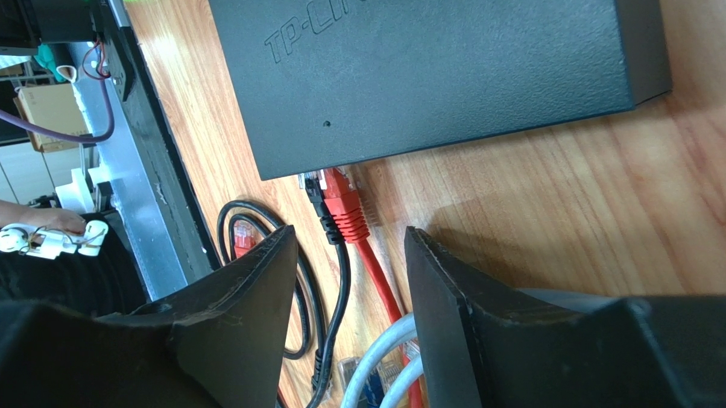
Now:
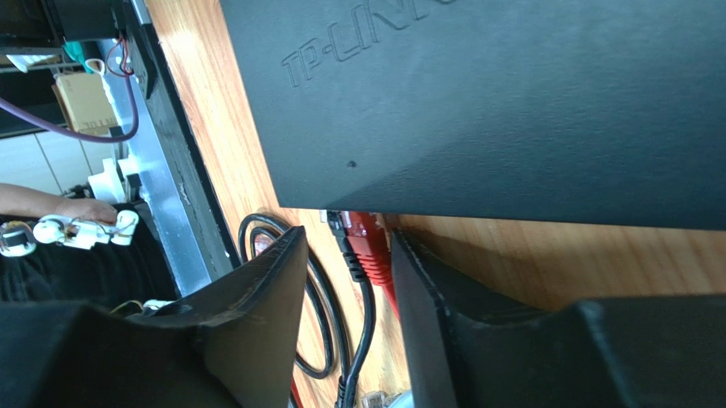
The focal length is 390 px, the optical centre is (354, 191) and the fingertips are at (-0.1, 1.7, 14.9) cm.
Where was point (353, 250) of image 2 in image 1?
[329, 212]
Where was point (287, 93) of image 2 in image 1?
[269, 70]
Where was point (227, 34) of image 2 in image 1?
[211, 26]
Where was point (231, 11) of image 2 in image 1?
[217, 0]
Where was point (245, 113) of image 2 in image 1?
[225, 103]
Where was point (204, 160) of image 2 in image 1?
[183, 157]
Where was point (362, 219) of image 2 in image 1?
[337, 182]
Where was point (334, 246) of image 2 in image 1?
[312, 213]
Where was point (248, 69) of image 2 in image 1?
[233, 52]
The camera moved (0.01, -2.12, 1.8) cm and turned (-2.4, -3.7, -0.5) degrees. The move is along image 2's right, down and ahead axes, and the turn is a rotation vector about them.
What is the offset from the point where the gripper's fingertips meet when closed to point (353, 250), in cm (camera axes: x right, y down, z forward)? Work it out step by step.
Match in image 1: (329, 212)
Lens distortion: small
Corrected for the turn = (329, 212) rotated by (2.4, 3.7, 0.5) degrees = (354, 196)
Shift in y = 196 - 250 = -54 px
Pixels from centre = 196 - 191 = 5 px
Depth = (focal length * move down - pixels from centre * move ahead) / shift = (390 * (-2.12) - 5 * 1.8) / (-54) = (-826.8 - 9) / (-54) = -835.8 / (-54) = 15.5 cm
Right of the camera = (x - centre x) * depth / focal length = (353 - 354) * 15.5 / 390 = 0.0 cm
Down from the camera = (y - centre y) * depth / focal length = (250 - 191) * 15.5 / 390 = 2.3 cm
From the fingertips = (right, down, depth) - fingertips = (0.0, 2.3, 15.5) - (-0.1, 1.7, 14.9) = (0.1, 0.6, 0.6) cm
Between the fingers? yes
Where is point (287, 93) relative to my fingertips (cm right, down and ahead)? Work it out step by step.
Match in image 1: (269, 70)
Lens distortion: small
Corrected for the turn = (269, 70) rotated by (2.4, 3.7, 0.5) degrees = (295, 53)
Shift in y = 53 - 93 = -40 px
Pixels from centre = 53 - 191 = -138 px
Depth = (focal length * move down - pixels from centre * move ahead) / shift = (390 * (-2.12) - (-138) * 1.8) / (-40) = (-826.8 - (-248.4)) / (-40) = -578.4 / (-40) = 14.5 cm
Right of the camera = (x - centre x) * depth / focal length = (287 - 354) * 14.5 / 390 = -2.5 cm
Down from the camera = (y - centre y) * depth / focal length = (93 - 191) * 14.5 / 390 = -3.6 cm
From the fingertips = (right, down, depth) - fingertips = (-2.5, -3.6, 14.5) - (-0.1, 1.7, 14.9) = (-2.4, -5.3, -0.4) cm
Between the fingers? no
